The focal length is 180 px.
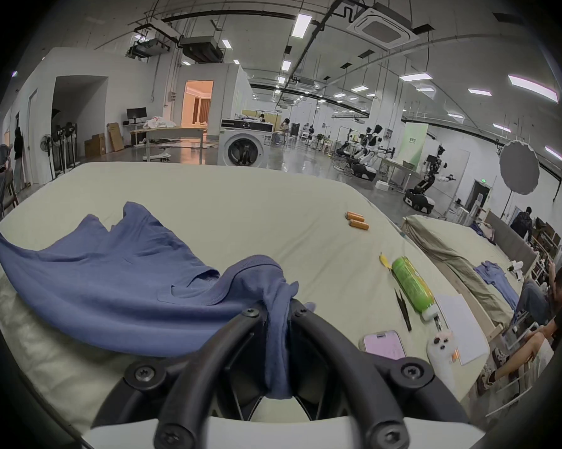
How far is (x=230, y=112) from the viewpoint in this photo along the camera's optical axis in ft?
18.05

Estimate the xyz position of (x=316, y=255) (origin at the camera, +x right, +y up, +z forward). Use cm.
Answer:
(8.3, -7.2, 41.2)

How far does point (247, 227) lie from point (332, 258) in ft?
0.75

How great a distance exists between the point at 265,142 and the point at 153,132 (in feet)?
4.45

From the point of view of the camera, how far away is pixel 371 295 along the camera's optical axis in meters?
0.32

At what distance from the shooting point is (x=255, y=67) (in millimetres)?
5847

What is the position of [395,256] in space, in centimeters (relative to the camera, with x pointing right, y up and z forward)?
(34.8, -9.6, 46.7)

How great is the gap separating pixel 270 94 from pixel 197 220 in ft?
27.25

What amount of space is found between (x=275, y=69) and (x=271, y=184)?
8398 mm

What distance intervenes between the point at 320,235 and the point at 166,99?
7158 mm

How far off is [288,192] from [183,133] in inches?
66.91

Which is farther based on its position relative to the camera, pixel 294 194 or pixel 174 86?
pixel 174 86

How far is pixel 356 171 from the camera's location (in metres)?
4.32

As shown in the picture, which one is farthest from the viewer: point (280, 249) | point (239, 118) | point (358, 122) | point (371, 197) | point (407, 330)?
point (358, 122)

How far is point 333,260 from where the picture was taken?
40.3cm

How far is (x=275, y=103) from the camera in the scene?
261.45 inches

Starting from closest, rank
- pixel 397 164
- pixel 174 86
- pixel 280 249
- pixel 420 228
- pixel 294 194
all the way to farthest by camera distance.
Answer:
pixel 280 249 → pixel 294 194 → pixel 420 228 → pixel 397 164 → pixel 174 86

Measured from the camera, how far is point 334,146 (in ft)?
22.48

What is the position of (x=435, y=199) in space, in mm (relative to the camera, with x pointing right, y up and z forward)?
(3822, 619, 3328)

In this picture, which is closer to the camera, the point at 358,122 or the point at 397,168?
the point at 397,168

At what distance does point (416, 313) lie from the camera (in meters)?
0.29

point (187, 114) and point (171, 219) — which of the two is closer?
point (171, 219)

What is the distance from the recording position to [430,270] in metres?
0.43
